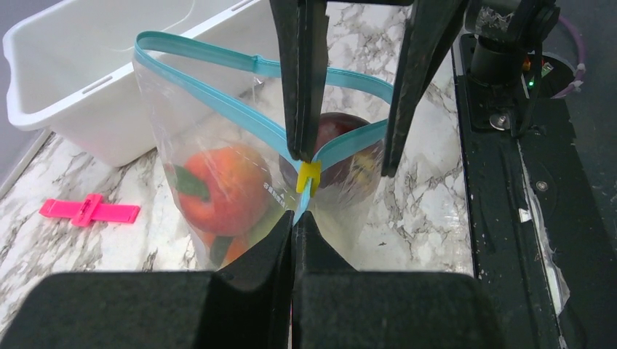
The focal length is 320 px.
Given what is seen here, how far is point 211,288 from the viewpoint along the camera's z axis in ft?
0.109

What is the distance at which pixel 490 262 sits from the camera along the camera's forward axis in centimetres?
32.1

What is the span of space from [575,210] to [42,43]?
2.679ft

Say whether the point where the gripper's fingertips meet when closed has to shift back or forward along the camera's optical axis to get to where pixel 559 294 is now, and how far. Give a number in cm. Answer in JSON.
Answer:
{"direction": "forward", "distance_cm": 14.2}

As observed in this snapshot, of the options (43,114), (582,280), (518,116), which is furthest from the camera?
(518,116)

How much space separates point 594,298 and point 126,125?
56.7 cm

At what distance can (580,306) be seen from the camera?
283 millimetres

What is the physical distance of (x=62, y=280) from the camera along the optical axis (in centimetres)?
3.3

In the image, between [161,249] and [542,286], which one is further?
[161,249]

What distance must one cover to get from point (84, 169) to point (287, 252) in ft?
1.815

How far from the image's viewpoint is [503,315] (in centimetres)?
29.3

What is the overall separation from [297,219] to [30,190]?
0.596 meters

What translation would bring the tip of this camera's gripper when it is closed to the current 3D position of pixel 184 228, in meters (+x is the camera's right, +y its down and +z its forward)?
(-0.160, 0.048, 0.265)

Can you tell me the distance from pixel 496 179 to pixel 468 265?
0.113 metres

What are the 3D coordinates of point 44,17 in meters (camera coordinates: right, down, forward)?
(-0.450, -0.272, 0.526)

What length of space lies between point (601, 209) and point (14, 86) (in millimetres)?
711

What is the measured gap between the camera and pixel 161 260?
0.394 meters

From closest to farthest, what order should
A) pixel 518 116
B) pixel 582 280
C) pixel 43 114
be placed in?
pixel 582 280
pixel 43 114
pixel 518 116

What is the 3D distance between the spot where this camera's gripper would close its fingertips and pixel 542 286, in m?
0.287

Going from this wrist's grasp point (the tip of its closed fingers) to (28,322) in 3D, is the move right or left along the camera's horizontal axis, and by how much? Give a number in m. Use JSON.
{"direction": "left", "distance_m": 0.020}

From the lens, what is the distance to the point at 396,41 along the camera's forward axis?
1.760 feet

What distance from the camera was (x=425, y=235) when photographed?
1.143 feet

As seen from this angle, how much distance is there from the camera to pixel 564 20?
478mm

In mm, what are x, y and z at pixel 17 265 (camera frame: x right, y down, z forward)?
(-410, 121, 435)

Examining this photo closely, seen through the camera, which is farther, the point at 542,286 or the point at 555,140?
the point at 555,140

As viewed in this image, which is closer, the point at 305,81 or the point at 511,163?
the point at 305,81

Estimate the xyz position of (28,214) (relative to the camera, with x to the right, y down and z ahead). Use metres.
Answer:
(-0.437, 0.056, 0.483)
